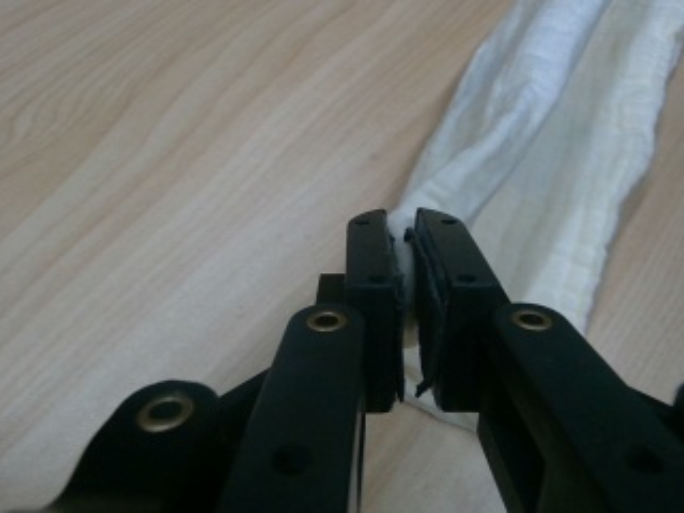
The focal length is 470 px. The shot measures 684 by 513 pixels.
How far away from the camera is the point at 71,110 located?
7.85 inches

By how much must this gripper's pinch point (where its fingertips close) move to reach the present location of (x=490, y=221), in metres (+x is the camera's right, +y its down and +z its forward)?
(0.041, -0.016, 0.066)

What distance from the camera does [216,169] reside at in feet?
0.612

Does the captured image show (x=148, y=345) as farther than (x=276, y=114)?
No

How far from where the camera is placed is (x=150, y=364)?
152 mm

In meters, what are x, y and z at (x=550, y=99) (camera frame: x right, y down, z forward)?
(0.087, -0.066, 0.188)

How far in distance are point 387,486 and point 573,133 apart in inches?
6.39

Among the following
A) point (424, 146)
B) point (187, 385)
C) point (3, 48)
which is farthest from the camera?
point (3, 48)

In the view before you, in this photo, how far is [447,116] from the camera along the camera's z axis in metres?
0.196

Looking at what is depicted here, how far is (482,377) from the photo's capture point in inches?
3.18

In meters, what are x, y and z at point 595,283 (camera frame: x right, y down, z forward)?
(0.093, 0.010, 0.165)

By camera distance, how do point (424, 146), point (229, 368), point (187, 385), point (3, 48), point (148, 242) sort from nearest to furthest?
point (187, 385), point (229, 368), point (148, 242), point (424, 146), point (3, 48)

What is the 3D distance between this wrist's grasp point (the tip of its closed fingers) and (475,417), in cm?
6.4

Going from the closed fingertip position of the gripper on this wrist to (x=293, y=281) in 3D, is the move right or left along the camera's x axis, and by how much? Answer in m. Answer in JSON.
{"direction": "left", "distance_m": 0.033}

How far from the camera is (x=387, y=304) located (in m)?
0.082

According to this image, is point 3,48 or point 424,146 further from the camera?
point 3,48

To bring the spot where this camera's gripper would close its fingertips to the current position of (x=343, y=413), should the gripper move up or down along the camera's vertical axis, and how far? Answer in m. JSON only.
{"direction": "down", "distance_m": 0.017}

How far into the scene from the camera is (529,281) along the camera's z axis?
0.166 m

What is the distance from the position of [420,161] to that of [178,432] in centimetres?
15.1

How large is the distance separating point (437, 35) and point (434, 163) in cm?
8.3

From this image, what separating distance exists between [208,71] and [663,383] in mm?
219

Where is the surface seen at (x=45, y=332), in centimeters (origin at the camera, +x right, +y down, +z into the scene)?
(-9.7, 2.5, 15.6)

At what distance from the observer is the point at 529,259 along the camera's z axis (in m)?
0.170

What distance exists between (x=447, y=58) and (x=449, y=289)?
17.3 centimetres

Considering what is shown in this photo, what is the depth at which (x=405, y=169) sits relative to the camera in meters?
0.188

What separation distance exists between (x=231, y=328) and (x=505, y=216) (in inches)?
4.33

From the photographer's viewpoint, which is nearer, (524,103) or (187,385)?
(187,385)
